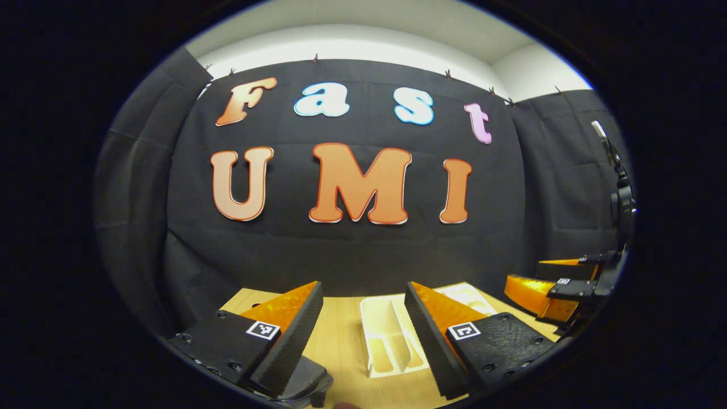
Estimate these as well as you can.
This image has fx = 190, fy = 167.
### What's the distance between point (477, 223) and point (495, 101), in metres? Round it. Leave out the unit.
0.97

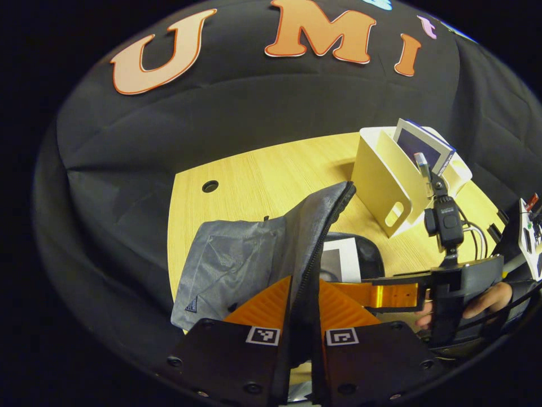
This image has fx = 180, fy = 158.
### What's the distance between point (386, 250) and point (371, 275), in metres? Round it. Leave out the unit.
0.11

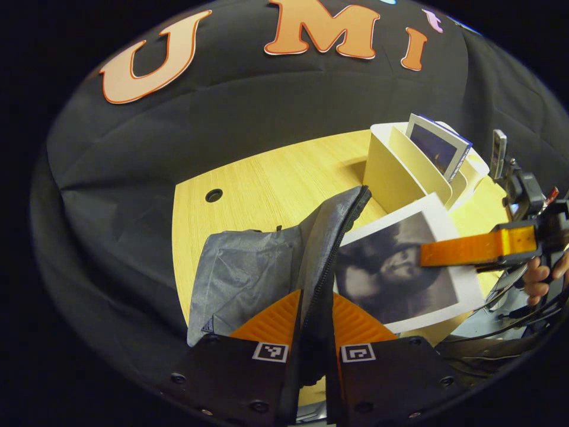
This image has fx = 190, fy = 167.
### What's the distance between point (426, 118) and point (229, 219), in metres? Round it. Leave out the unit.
0.57

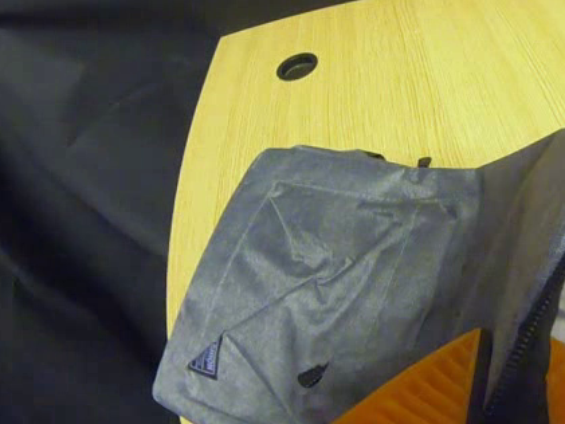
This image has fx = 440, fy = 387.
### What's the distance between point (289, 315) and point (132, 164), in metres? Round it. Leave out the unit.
0.57

